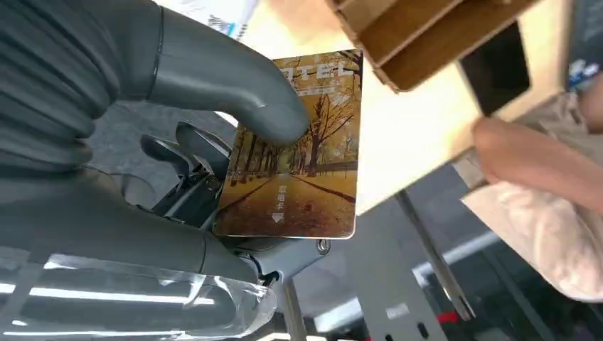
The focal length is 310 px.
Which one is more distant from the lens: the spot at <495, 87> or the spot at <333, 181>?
spot at <495, 87>
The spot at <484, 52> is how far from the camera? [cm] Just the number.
41
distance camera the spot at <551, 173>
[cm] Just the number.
47
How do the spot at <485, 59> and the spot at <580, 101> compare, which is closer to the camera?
spot at <485, 59>
